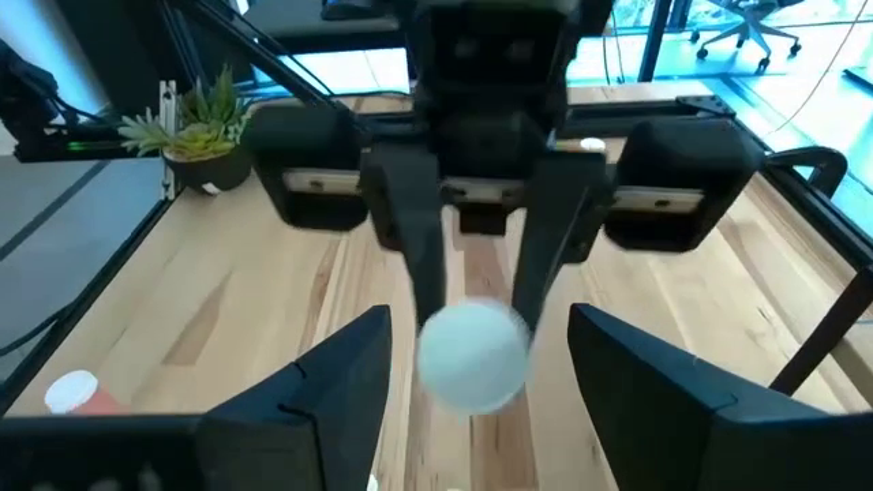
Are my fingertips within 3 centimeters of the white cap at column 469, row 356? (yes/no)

yes

